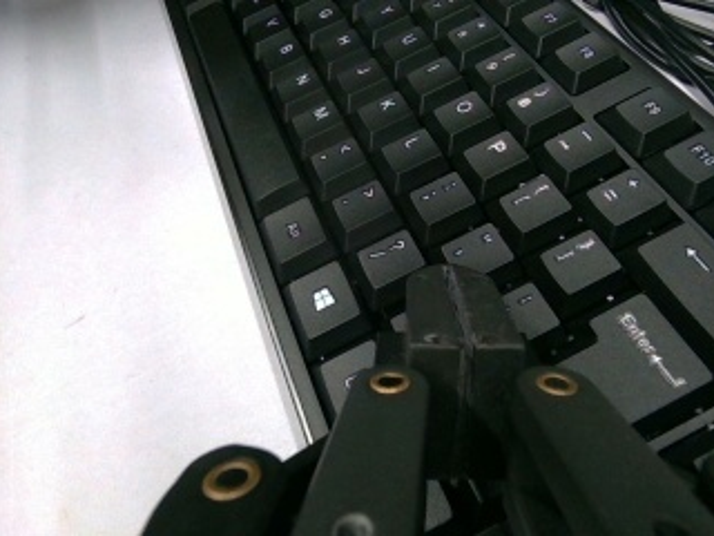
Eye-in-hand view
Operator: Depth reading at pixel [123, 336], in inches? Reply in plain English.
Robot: 6.1 in or so.
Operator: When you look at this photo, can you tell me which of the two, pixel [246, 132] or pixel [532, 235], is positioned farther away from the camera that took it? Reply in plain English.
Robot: My answer is pixel [246, 132].
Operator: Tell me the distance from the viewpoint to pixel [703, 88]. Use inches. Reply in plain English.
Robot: I'd estimate 5.4 in.
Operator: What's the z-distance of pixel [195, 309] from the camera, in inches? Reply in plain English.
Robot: Its depth is about 6.0 in.
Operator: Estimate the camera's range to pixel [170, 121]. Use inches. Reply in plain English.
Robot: 7.9 in from the camera.
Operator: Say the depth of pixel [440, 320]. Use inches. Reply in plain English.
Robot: It's 3.0 in away.
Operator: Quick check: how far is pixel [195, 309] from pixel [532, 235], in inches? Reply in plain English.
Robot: Straight line: 4.0 in.
